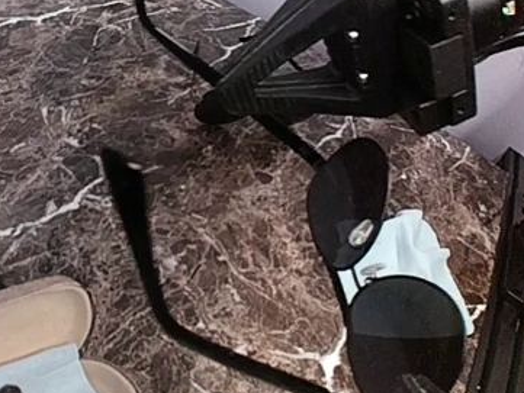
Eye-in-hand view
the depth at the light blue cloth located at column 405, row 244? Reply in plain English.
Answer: Roughly 15.9 in from the viewpoint.
